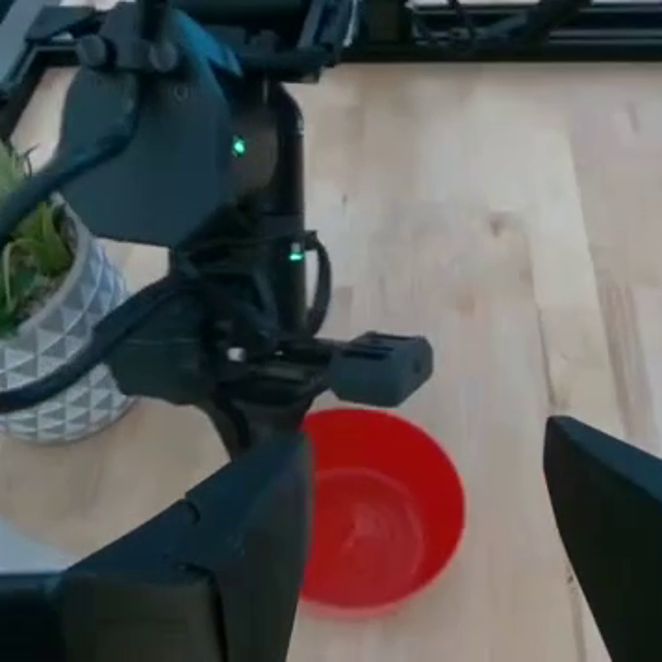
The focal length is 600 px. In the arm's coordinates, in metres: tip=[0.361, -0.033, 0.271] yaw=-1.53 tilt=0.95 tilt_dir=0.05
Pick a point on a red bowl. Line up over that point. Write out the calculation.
Red bowl: pixel (368, 507)
Going straight down, the gripper lands at: (394, 645)
Offset right in the picture ≈ -0.015 m
Offset up in the picture ≈ 0.076 m
Picture right, in the arm's axes = (cos(yaw), sin(yaw)) = (cos(-1.53), sin(-1.53)) = (0.041, -0.999)
Picture up, in the arm's axes = (-sin(yaw), cos(yaw)) = (0.999, 0.041)
Move = offset right * picture right + offset up * picture up = -0.015 * (0.041, -0.999) + 0.076 * (0.999, 0.041) = (0.075, 0.018) m
New position = tip + move = (0.361, -0.033) + (0.075, 0.018) = (0.436, -0.015) m
Distance to move = sqrt(0.075^2 + 0.018^2) = 0.077 m
Already lined up (within 0.02 m)? 0.077 >= 0.02, so no
